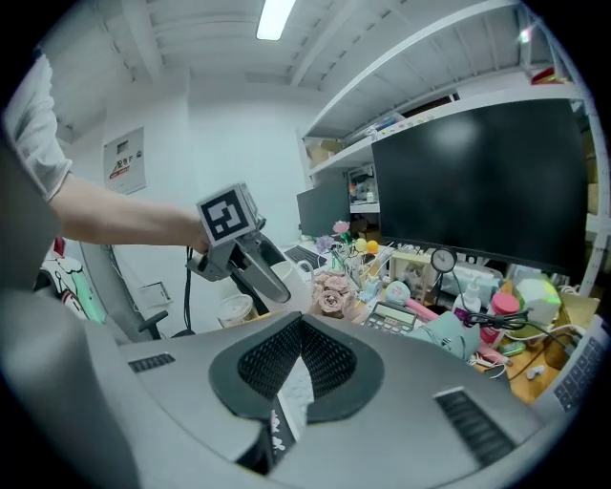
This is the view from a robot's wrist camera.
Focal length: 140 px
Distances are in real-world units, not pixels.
Prompt: what is distance between the point at (x=356, y=320) and the point at (x=386, y=215)
Response: around 14.4 inches

Prompt: Where in the image do you see any cup, and how far from the camera (in inches)?
Response: (x=292, y=278), 9.6 inches

